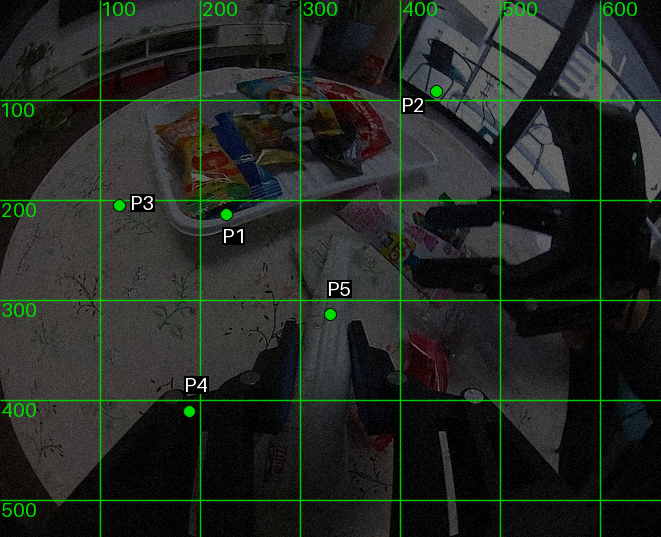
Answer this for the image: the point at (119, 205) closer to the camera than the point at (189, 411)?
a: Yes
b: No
b
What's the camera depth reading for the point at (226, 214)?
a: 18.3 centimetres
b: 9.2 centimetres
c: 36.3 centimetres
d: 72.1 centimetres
a
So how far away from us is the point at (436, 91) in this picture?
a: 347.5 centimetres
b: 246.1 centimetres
b
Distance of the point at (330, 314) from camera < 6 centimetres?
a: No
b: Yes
a
